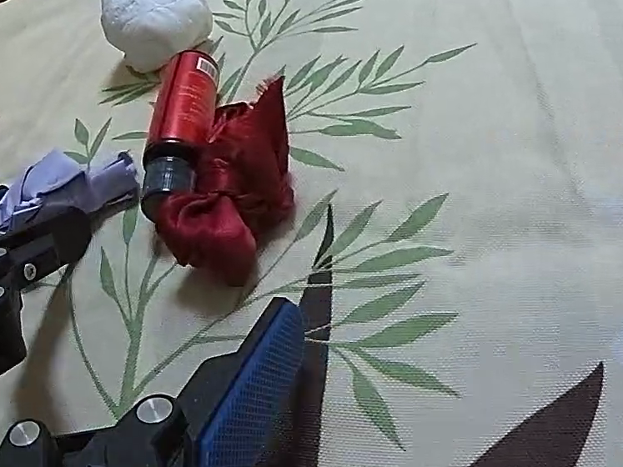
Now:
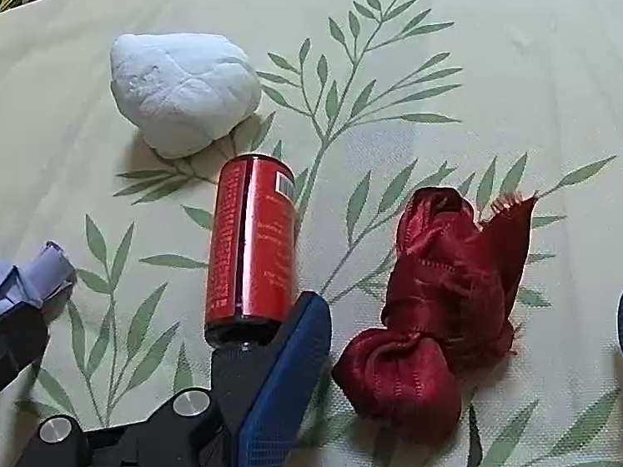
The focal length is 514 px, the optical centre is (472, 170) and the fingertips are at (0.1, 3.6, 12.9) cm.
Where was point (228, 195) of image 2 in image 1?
[172, 74]
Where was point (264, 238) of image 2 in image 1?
[186, 94]
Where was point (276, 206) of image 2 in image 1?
[197, 77]
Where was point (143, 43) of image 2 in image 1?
out of view
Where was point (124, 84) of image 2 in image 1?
[110, 15]
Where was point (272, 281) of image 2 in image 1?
[188, 119]
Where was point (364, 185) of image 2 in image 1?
[280, 74]
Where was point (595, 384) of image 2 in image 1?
[427, 192]
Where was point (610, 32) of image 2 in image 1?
out of view
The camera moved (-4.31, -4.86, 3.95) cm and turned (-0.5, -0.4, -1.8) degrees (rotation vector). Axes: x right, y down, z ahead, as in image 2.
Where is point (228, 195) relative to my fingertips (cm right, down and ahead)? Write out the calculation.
Same point in image 1: (172, 74)
Lens distortion: too large to triangulate
Estimated depth ≈ 12.9 cm
Right of the camera ≈ -6.7 cm
Down from the camera ≈ 0.7 cm
From the fingertips = (right, down, depth) - fingertips = (-6.7, 0.7, 12.9) - (0.1, 3.6, 12.9) = (-6.8, -2.9, 0.0) cm
Would the fingertips close on that exact spot? no
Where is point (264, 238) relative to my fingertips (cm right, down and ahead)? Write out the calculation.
Same point in image 1: (186, 94)
Lens distortion: too large to triangulate
Estimated depth ≈ 12.4 cm
Right of the camera ≈ -5.4 cm
Down from the camera ≈ 1.7 cm
From the fingertips = (right, down, depth) - fingertips = (-5.4, 1.7, 12.4) - (0.1, 3.6, 12.9) = (-5.5, -1.9, -0.5) cm
Would the fingertips close on that exact spot? no
